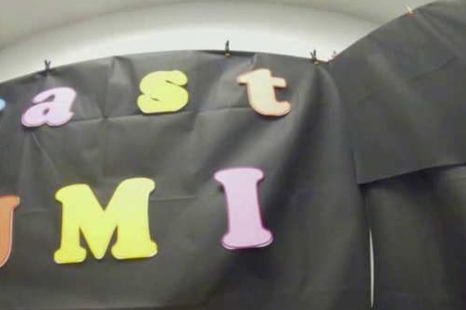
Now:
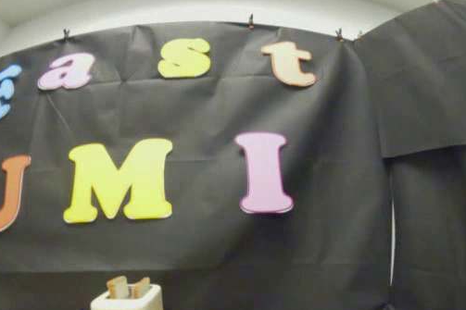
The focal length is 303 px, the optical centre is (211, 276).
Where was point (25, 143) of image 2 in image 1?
[13, 182]
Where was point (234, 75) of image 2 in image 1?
[212, 108]
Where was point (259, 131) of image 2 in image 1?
[237, 167]
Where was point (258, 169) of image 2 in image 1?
[238, 206]
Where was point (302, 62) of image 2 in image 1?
[277, 90]
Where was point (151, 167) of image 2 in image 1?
[135, 206]
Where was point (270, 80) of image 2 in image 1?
[246, 112]
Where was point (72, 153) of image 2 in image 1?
[59, 193]
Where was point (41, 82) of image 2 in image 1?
[25, 119]
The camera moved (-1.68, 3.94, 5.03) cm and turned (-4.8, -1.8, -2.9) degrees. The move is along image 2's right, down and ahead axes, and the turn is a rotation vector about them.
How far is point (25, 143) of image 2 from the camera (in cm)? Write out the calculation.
In image 1: (13, 182)
Lens distortion: too large to triangulate
Depth ≈ 84.4 cm
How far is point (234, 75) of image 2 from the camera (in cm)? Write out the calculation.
In image 1: (212, 108)
Lens distortion: too large to triangulate
Depth ≈ 87.0 cm
